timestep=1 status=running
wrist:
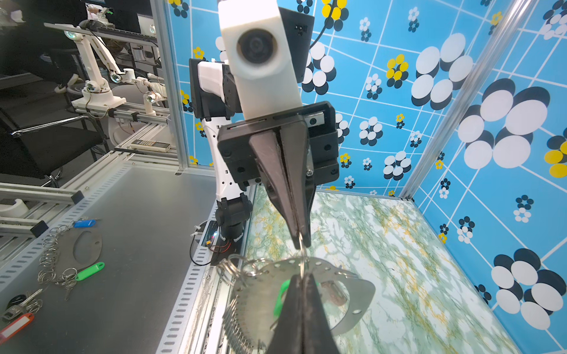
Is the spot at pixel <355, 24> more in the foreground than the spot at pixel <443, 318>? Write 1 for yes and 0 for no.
0
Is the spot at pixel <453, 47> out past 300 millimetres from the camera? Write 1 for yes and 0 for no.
1
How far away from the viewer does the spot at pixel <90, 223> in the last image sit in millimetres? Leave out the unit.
543
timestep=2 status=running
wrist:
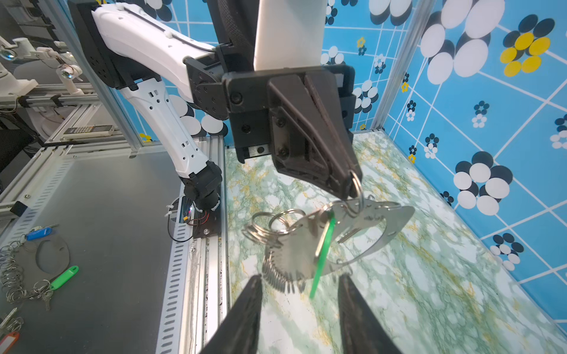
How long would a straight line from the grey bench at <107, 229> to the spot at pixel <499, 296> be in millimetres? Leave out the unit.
869
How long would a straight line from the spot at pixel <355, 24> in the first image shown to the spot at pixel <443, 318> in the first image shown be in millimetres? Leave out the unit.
829
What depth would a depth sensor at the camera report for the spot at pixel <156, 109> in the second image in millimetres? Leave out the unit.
359
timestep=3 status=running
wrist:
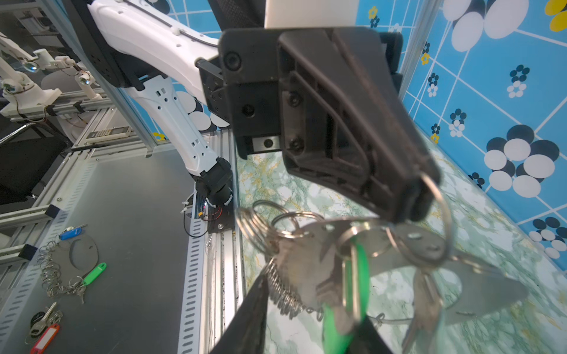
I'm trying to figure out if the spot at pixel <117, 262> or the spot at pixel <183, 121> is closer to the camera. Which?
spot at pixel <183, 121>
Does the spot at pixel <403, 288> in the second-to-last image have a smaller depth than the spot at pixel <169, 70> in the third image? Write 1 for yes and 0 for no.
0
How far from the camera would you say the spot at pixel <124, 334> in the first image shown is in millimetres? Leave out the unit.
389
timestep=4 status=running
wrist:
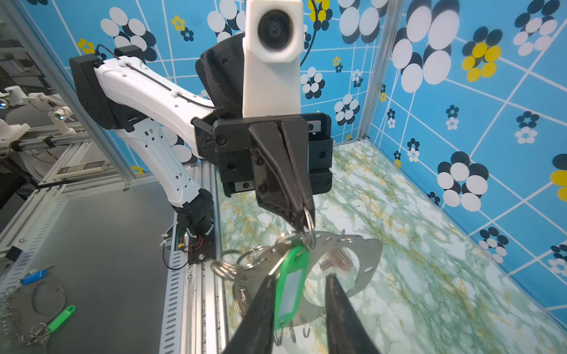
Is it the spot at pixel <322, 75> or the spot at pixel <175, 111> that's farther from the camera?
spot at pixel <322, 75>
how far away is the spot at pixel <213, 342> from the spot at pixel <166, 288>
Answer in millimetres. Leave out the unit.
164
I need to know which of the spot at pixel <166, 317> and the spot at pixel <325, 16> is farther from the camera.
spot at pixel <325, 16>
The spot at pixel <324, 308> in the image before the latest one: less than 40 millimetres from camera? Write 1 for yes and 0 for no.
0
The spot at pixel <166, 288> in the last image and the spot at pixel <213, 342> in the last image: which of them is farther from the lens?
spot at pixel <166, 288> in the last image
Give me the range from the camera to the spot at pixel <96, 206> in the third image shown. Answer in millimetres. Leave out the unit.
560
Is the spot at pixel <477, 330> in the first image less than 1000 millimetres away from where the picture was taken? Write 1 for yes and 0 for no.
1
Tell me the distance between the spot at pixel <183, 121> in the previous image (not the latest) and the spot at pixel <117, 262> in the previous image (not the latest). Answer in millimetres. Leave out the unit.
371
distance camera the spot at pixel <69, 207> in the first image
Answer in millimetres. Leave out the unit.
575
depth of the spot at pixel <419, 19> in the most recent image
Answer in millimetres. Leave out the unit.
652
